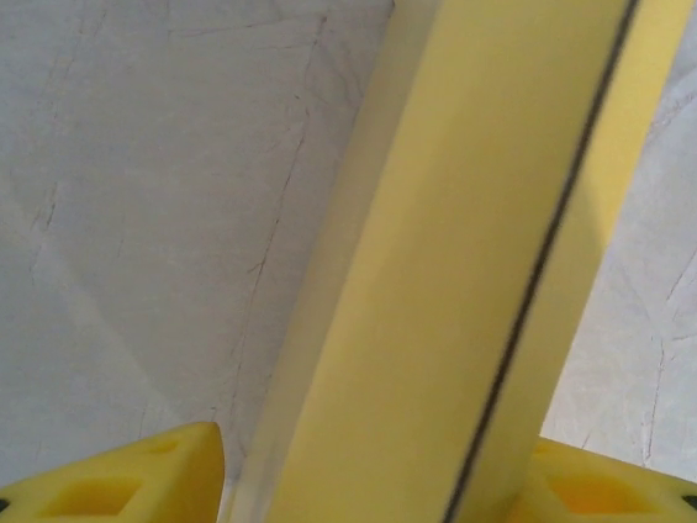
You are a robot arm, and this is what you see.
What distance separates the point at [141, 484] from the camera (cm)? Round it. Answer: 7
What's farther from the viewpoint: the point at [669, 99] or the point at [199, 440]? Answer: point at [669, 99]
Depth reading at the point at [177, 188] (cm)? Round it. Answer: 18
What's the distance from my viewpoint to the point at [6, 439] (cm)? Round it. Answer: 18
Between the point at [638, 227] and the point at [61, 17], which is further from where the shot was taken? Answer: point at [638, 227]
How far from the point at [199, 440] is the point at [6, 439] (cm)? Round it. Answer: 15
